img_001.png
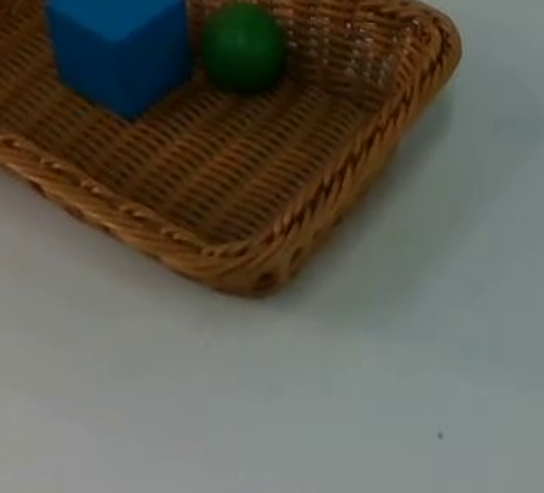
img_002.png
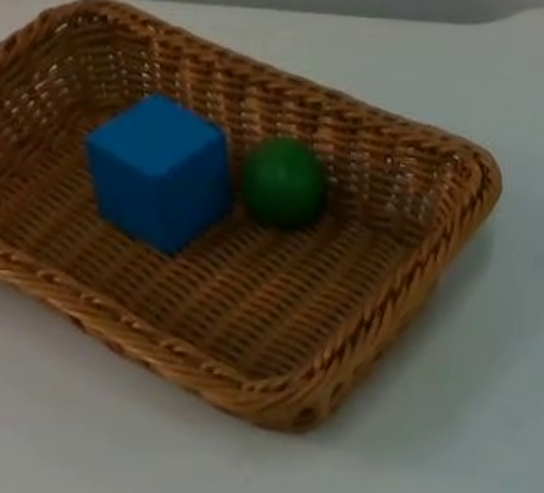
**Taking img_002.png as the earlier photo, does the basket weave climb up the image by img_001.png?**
yes

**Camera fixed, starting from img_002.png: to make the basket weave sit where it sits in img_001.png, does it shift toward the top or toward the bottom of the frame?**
toward the top

